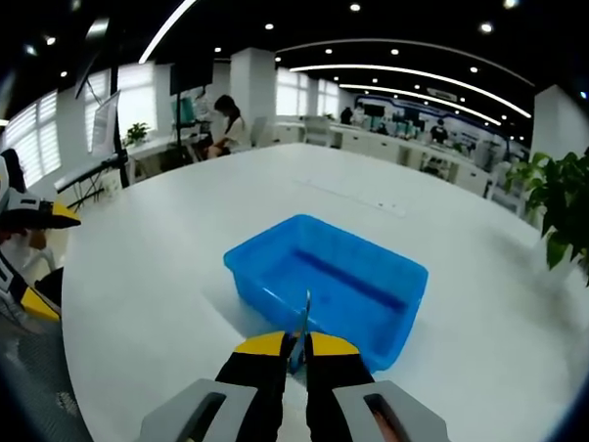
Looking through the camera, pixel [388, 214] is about 0.391 m away.
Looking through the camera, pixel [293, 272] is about 0.238 m away.
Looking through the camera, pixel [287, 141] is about 3.280 m away.
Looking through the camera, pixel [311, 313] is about 0.189 m away.
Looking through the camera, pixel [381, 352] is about 0.146 m away.
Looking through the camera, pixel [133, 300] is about 0.176 m away.
